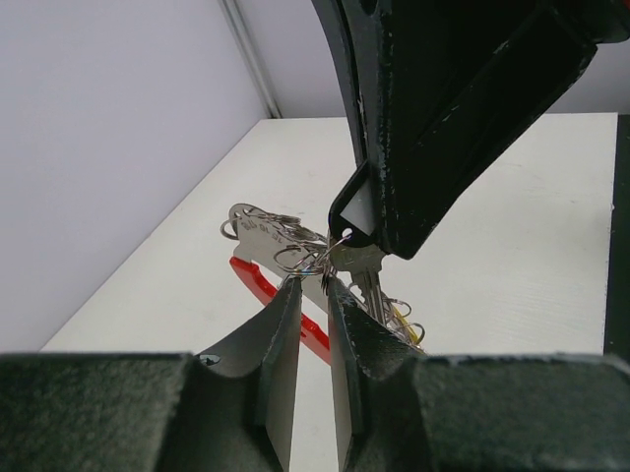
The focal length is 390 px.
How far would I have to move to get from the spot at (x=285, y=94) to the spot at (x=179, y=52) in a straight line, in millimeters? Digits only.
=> 267
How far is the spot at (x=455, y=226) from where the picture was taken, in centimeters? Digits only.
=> 51.2
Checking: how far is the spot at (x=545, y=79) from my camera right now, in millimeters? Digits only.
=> 107
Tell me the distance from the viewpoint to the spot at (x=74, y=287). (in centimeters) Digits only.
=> 62.3
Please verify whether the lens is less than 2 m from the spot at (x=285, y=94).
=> Yes
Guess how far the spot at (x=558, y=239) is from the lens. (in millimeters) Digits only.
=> 452
